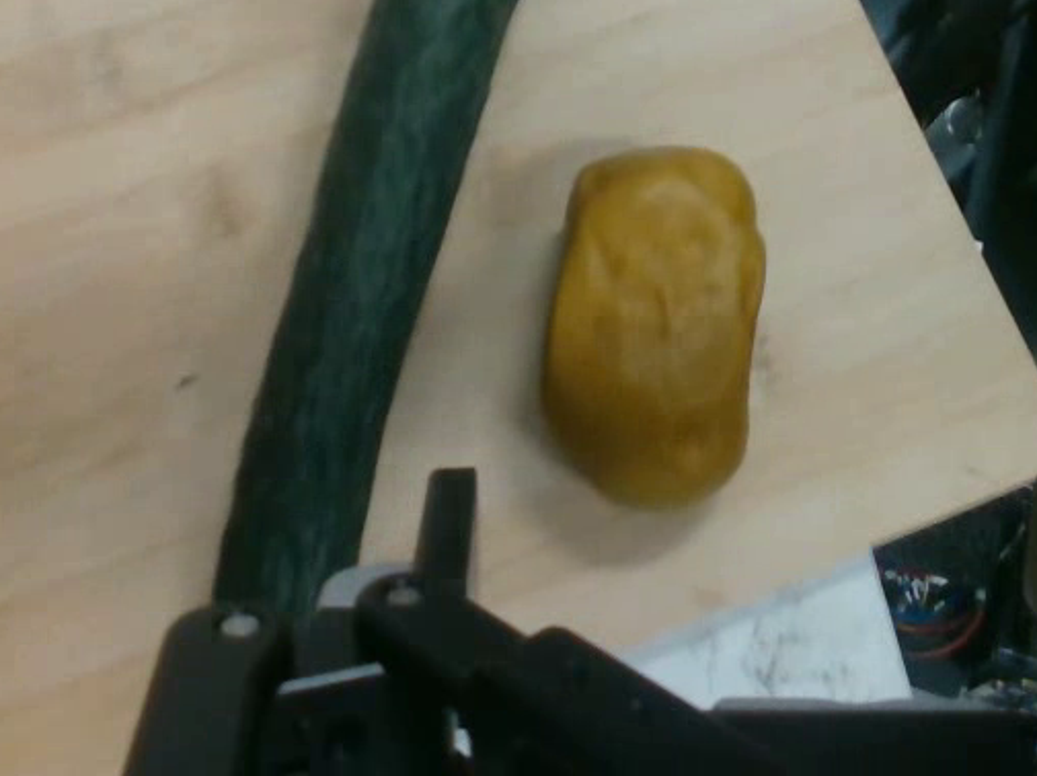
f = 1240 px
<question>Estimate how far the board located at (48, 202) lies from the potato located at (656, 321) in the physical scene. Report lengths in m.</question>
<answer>I'd say 0.175 metres.</answer>
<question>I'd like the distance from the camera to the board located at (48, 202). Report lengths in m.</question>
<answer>It's about 0.348 metres away.</answer>
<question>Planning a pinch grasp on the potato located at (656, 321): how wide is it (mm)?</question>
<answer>50 millimetres</answer>
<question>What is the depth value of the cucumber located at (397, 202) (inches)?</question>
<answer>12.5 inches or so.</answer>
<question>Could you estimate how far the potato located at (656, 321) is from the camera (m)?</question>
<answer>0.297 metres from the camera.</answer>
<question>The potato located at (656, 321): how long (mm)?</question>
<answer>That's around 91 millimetres.</answer>
